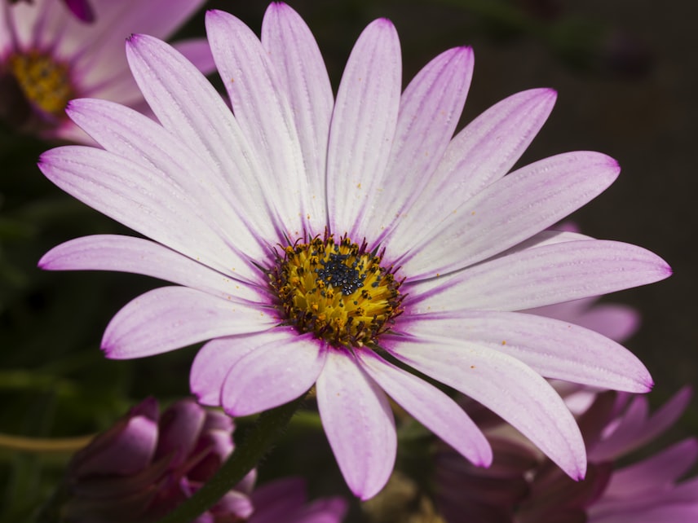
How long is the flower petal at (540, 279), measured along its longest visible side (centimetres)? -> 2.5 centimeters
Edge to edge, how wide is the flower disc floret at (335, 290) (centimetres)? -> 1.4 centimeters
